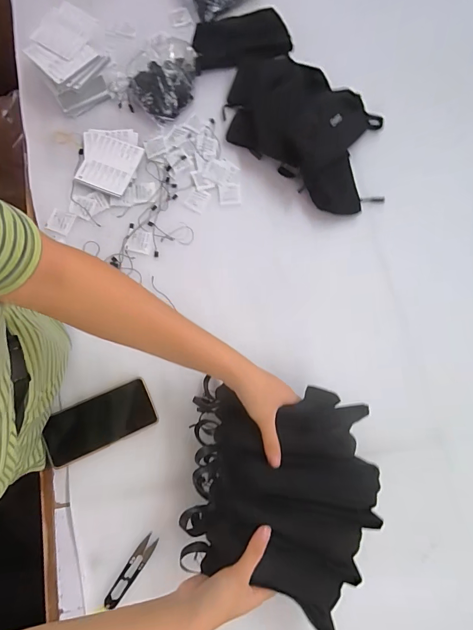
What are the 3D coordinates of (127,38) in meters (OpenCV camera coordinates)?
(-0.220, -0.553, 0.682)

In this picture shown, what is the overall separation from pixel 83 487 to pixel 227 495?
0.228 metres

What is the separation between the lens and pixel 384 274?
0.611 metres

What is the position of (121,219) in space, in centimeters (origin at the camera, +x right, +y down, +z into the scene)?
(-20.3, -16.7, 59.4)

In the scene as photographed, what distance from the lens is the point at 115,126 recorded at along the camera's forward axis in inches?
24.68

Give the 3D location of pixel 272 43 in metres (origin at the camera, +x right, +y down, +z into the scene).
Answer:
(0.067, -0.522, 0.677)

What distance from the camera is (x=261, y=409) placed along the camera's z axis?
41.3 cm

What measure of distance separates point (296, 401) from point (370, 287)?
27.0 centimetres

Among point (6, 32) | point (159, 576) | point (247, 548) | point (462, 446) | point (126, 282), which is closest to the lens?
point (126, 282)

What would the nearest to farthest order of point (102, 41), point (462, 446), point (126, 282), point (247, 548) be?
point (126, 282) < point (247, 548) < point (462, 446) < point (102, 41)

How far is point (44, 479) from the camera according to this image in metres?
0.515

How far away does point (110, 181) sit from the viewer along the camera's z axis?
1.949 ft

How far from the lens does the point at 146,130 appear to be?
2.070 ft

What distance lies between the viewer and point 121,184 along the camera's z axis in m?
0.596

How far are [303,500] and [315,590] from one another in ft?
0.346

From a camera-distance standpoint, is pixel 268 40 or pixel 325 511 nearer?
pixel 325 511

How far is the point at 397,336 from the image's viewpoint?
0.613 m

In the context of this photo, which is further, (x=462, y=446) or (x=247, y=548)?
(x=462, y=446)

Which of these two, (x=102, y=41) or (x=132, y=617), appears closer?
(x=132, y=617)

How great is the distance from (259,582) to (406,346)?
419 millimetres

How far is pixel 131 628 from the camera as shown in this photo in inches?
13.12

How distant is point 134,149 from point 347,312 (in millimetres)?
477

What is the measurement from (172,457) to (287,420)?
7.87 inches
